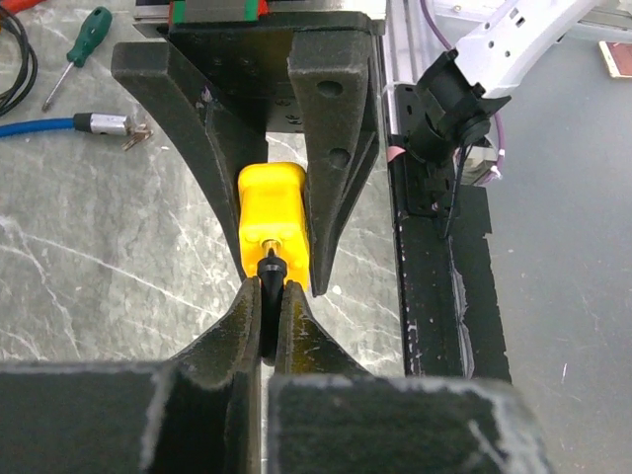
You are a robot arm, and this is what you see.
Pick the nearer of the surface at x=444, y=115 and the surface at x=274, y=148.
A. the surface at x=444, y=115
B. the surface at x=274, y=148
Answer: A
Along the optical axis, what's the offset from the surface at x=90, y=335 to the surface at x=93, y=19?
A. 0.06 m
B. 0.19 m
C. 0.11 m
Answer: C
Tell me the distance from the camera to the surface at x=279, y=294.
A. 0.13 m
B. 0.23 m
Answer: A
